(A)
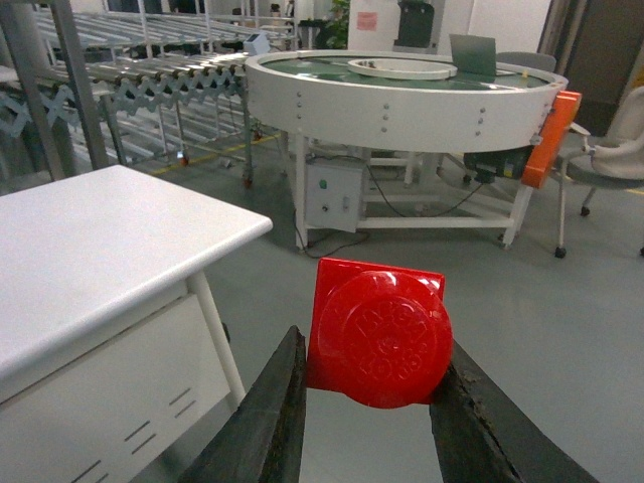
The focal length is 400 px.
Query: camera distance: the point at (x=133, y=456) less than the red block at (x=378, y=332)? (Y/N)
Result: N
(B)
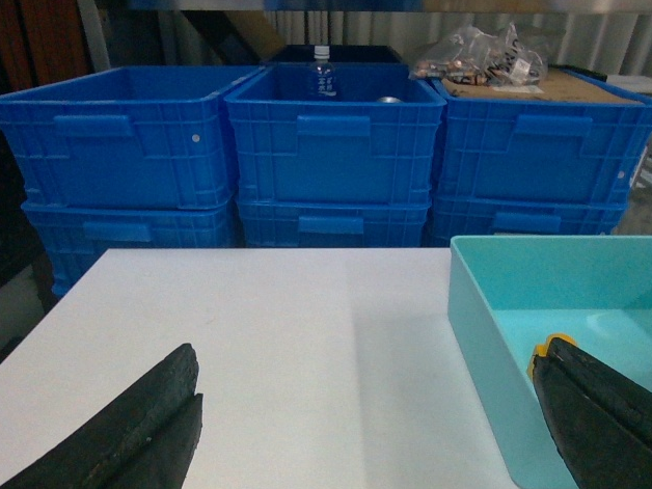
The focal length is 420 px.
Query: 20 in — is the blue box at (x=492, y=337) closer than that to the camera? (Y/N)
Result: Y
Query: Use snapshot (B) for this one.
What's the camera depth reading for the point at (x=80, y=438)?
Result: ~2.7 in
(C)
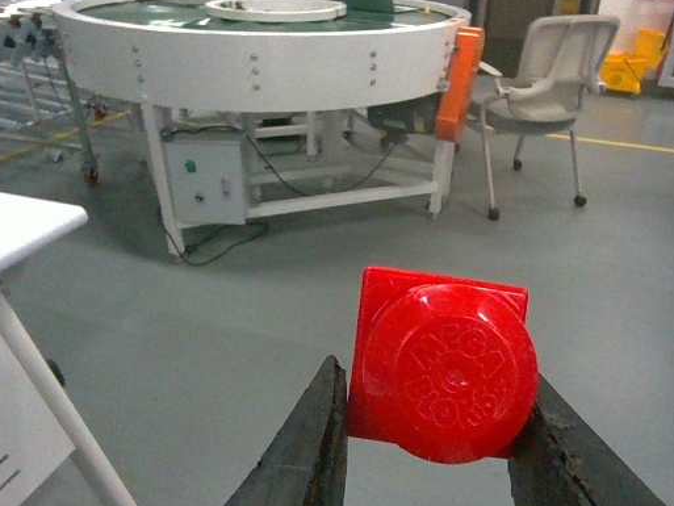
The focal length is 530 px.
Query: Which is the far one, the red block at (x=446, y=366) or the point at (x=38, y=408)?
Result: the point at (x=38, y=408)
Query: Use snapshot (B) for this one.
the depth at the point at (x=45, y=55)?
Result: ~34.1 in
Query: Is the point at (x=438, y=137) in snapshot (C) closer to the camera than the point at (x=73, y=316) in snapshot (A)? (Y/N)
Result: N
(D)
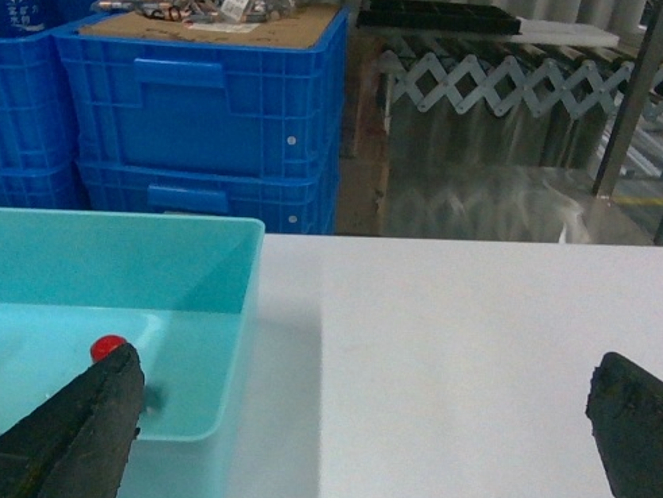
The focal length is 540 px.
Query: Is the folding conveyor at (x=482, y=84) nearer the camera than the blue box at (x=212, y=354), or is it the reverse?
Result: the blue box
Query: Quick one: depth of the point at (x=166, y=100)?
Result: ~24.9 in
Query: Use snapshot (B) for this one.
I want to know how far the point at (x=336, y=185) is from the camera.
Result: ~25.5 in
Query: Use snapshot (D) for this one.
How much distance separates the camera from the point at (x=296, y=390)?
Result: ~17.0 in
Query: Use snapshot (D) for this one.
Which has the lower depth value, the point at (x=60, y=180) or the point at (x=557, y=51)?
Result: the point at (x=60, y=180)
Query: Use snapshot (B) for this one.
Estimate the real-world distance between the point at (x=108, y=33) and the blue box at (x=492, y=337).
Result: ~37.4 in
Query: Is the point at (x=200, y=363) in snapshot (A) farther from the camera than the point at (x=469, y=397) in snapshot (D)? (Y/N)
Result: Y
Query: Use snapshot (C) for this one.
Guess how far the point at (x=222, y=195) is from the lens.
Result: ~75.3 in
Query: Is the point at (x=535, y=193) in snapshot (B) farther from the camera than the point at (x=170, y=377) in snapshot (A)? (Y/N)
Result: N
